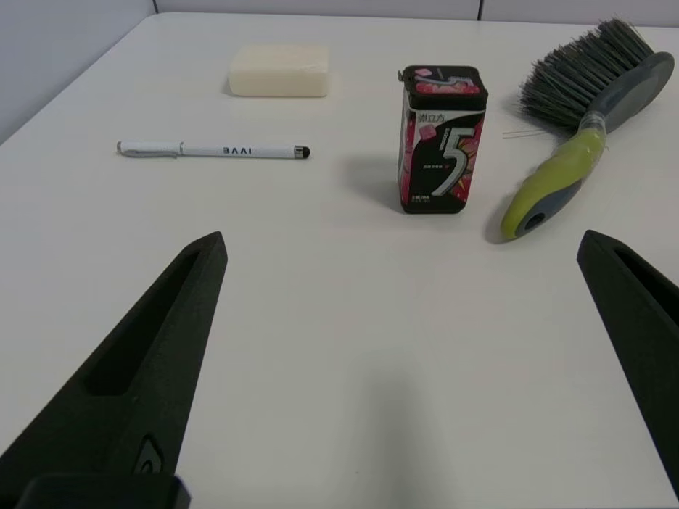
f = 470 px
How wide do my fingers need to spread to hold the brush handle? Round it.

3 centimetres.

